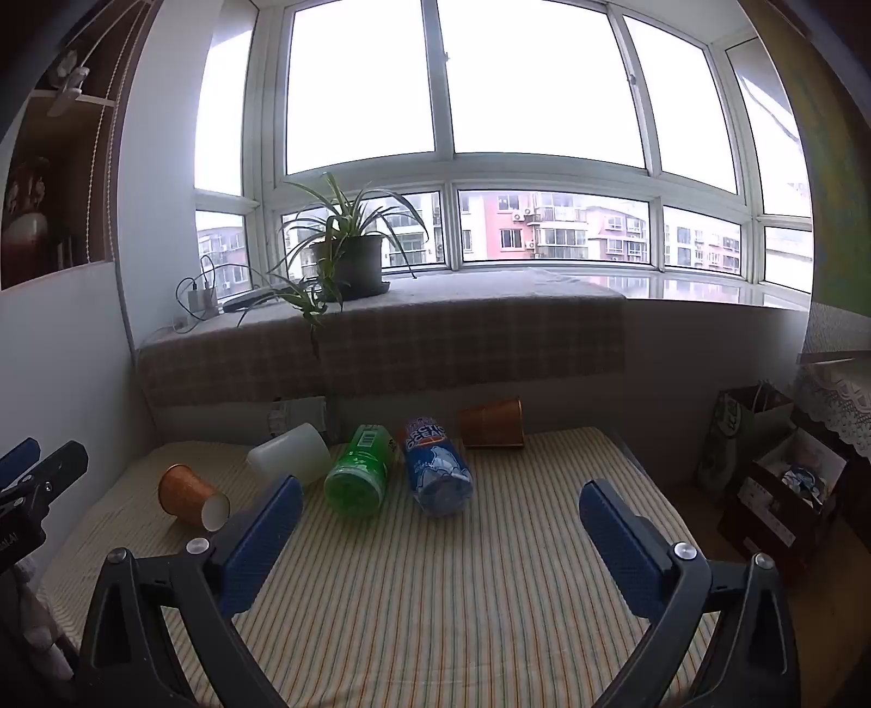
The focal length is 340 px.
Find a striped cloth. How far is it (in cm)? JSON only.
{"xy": [497, 603], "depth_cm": 24.0}
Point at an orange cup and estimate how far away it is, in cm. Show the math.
Pixel: (494, 423)
Endpoints: (459, 427), (522, 422)
Apparent size = sqrt((522 - 459)^2 + (427 - 422)^2) = 63 px
Actual size: about 8.7 cm
Distance from the camera = focal length * actual size / apparent size = 340 * 8.7 / 63 = 47.0 cm
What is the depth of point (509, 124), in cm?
106.9
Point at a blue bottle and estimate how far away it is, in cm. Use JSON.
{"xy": [440, 477], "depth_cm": 33.0}
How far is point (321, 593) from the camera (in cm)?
25.2
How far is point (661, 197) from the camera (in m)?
1.158
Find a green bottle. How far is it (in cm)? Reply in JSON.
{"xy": [355, 485], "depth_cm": 33.8}
